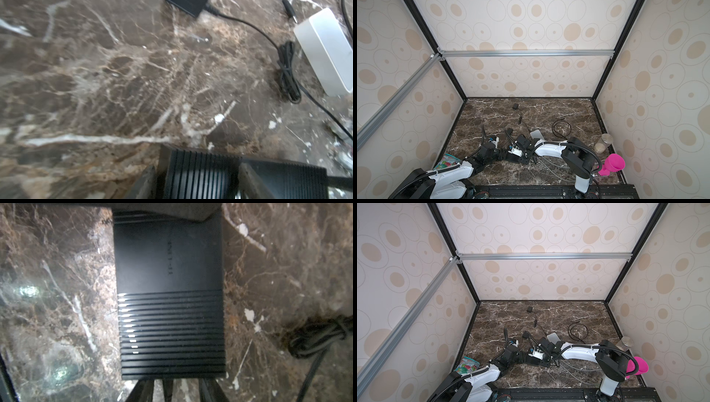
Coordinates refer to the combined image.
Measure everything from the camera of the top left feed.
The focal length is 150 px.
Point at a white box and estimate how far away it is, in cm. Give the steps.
Pixel: (327, 51)
Edges: (310, 16), (351, 93)
Size in the image = sqrt((351 - 310)**2 + (93 - 16)**2) = 87 px
True size ~ 10.4 cm
Distance = focal length * true size / size in the image = 150 * 10.4 / 87 = 17.9 cm
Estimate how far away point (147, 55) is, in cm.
11.8
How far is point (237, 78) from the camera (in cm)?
15.0
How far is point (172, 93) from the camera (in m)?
0.120
